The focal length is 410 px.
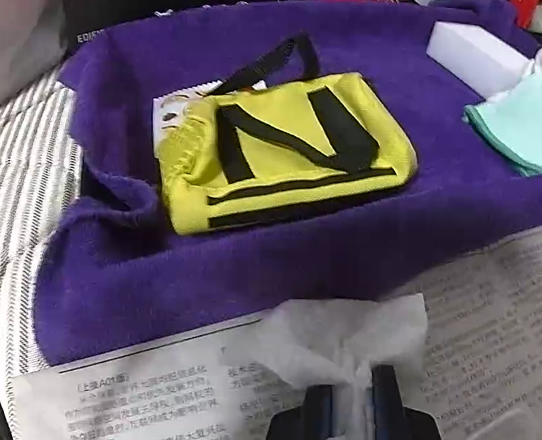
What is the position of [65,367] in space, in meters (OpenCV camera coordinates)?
(-0.073, 0.047, 0.122)

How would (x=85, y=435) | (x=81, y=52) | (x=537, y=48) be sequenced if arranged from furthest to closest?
(x=537, y=48) → (x=81, y=52) → (x=85, y=435)

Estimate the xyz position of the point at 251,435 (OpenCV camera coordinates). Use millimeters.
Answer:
(-8, 63, 110)

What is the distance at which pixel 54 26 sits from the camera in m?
0.269

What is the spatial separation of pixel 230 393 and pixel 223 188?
0.243 feet

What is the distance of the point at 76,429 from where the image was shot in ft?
0.356

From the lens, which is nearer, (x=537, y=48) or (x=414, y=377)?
(x=414, y=377)

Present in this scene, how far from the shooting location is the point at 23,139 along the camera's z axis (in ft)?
0.729

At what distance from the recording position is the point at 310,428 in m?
0.087

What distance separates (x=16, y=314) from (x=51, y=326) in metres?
0.045

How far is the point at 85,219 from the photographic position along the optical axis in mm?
120

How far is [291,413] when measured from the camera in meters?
0.096

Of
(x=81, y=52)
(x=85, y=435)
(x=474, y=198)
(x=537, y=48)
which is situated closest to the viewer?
(x=85, y=435)

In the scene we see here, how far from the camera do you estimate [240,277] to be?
12.0 cm

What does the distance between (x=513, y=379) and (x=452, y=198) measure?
7.0 centimetres

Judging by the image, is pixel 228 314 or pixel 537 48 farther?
pixel 537 48

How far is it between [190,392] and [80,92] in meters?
0.156

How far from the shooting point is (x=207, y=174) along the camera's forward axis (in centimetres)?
15.7

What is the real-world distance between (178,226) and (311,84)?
0.100 metres

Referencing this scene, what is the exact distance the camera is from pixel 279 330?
0.407ft

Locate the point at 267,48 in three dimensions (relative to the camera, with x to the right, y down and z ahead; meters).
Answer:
(-0.006, -0.116, 0.260)

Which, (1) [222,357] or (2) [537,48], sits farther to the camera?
(2) [537,48]

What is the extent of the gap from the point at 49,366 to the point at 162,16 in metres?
0.219
